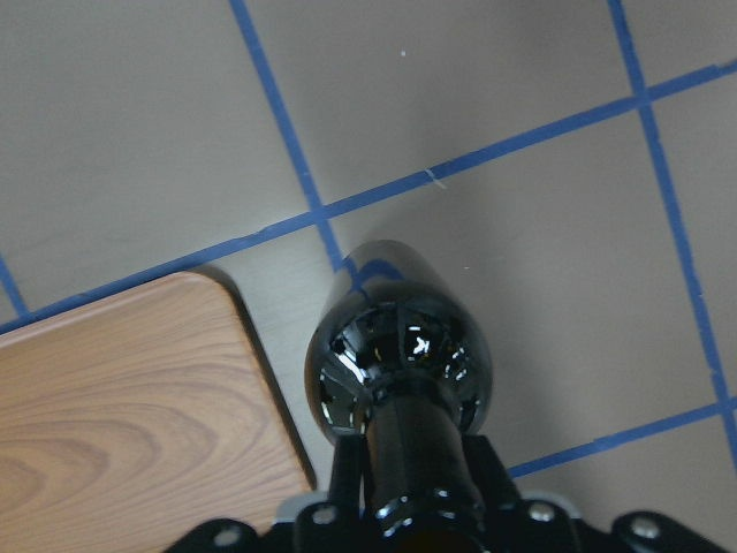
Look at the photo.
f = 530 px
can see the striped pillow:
no
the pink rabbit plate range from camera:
no pink rabbit plate visible
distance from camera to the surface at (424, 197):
38.4 cm
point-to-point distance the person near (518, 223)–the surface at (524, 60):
no person in this image
